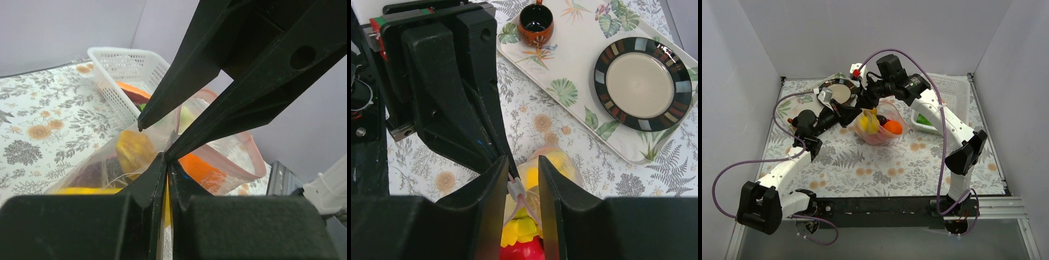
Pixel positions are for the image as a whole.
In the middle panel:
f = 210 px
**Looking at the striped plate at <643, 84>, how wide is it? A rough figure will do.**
221 millimeters or so.

